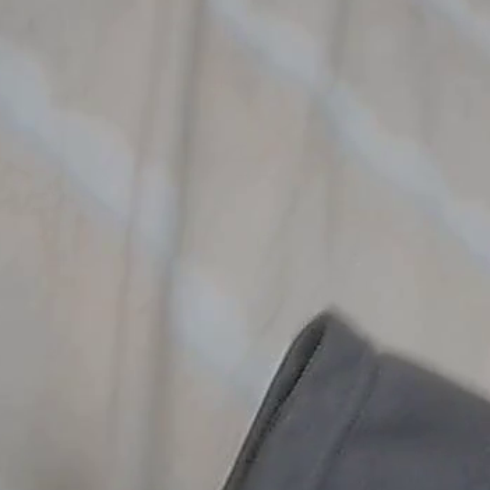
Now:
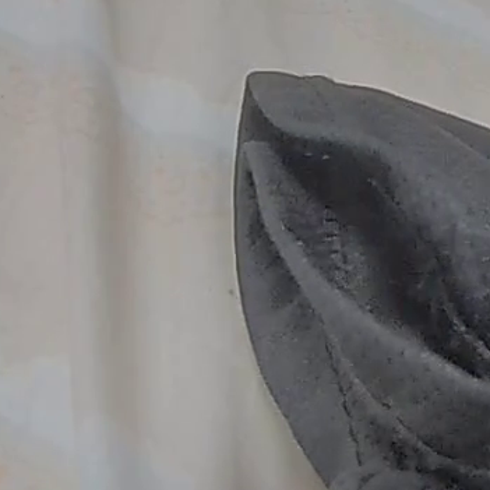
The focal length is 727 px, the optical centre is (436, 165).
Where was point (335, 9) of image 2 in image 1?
[389, 218]
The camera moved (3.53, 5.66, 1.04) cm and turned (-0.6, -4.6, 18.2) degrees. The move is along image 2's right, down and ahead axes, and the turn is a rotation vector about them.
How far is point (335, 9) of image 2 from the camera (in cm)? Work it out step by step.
In image 1: (389, 218)
Lens distortion: small
Corrected for the turn = (389, 218) rotated by (0.6, 4.6, -18.2) degrees = (464, 213)
Parallax in y = 213 - 9 = 204 px
Pixels from centre = 213 - 165 = 48 px
Depth = (focal length · move down - pixels from centre · move ahead) / parallax = (727 · 5.66 - 48 · 1.04) / 204 = (4114.82 - 49.92) / 204 = 4064.9 / 204 = 19.9 cm
